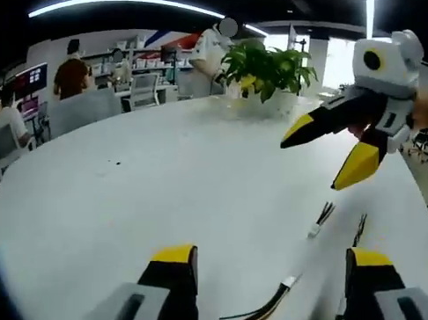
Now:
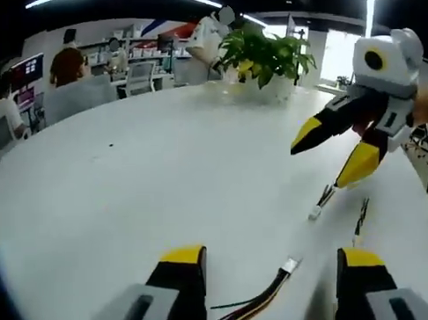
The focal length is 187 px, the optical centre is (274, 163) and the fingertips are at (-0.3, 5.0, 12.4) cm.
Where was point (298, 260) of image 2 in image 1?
[297, 275]
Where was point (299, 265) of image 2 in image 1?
[299, 279]
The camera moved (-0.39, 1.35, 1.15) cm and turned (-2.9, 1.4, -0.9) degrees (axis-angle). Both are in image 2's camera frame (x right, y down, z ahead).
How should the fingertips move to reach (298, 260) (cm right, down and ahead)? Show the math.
In image 1: (297, 275)
Lens distortion: too large to triangulate
Depth by eye ≈ 14.6 cm
Right of the camera ≈ 2.1 cm
Down from the camera ≈ 8.4 cm
From the fingertips = (right, down, depth) - fingertips = (2.1, 8.4, 14.6) - (-0.3, 5.0, 12.4) = (2.4, 3.4, 2.2) cm
If I closed now, would that point be between the fingertips? no
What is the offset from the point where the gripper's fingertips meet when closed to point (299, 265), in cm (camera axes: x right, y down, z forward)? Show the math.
In image 1: (299, 279)
Lens distortion: too large to triangulate
Depth by eye ≈ 14.2 cm
Right of the camera ≈ 2.2 cm
Down from the camera ≈ 8.7 cm
From the fingertips = (right, down, depth) - fingertips = (2.2, 8.7, 14.2) - (-0.3, 5.0, 12.4) = (2.5, 3.7, 1.8) cm
If I closed now, would that point be between the fingertips? no
